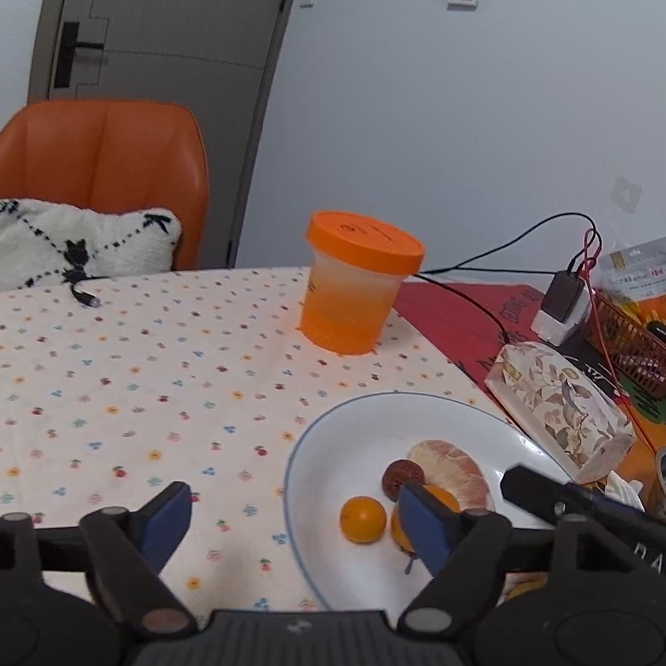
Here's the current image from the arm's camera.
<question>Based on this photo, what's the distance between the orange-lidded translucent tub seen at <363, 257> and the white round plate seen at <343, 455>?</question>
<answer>6.3 in</answer>
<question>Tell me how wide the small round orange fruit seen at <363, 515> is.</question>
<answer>1.0 in</answer>
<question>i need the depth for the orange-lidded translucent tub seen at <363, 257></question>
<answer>13.2 in</answer>
